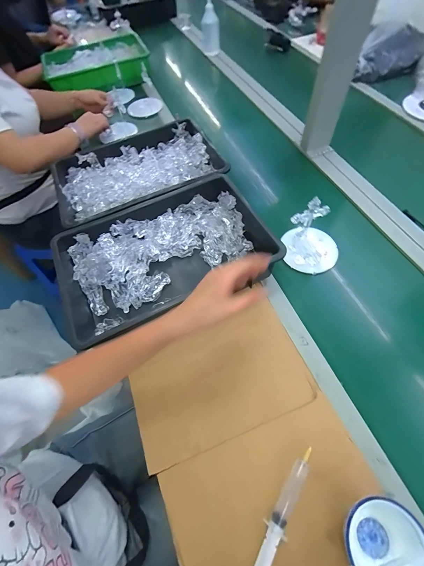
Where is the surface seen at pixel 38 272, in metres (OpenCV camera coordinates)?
(-0.836, -0.051, 1.218)

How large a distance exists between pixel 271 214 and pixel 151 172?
36.0cm

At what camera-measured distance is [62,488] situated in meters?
0.393

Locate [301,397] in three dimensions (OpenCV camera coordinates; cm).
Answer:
(15.2, 19.3, 42.9)

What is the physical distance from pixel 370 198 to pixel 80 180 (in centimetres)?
76.9

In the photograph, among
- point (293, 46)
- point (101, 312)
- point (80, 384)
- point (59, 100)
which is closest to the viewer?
point (80, 384)

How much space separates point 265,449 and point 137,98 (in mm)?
1140

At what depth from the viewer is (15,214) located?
2.748ft

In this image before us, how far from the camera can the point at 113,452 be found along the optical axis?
1.628ft

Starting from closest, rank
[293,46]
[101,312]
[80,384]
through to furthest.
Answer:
[80,384], [101,312], [293,46]

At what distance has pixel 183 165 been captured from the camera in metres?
0.650

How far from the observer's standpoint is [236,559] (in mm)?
341

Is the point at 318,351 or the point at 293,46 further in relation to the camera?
the point at 293,46

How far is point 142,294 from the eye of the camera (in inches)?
20.98

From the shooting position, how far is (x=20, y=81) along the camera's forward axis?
1.139 metres

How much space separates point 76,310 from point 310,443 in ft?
1.650

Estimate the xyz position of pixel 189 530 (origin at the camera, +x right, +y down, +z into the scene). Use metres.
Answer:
(-0.033, 0.358, 0.367)

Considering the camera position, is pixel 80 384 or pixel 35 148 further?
pixel 35 148

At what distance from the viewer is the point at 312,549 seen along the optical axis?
0.332 m

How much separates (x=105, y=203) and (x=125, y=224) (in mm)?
89

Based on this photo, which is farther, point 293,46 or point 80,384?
point 293,46

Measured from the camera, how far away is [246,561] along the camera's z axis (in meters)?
0.337

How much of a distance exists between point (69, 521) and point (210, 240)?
542mm
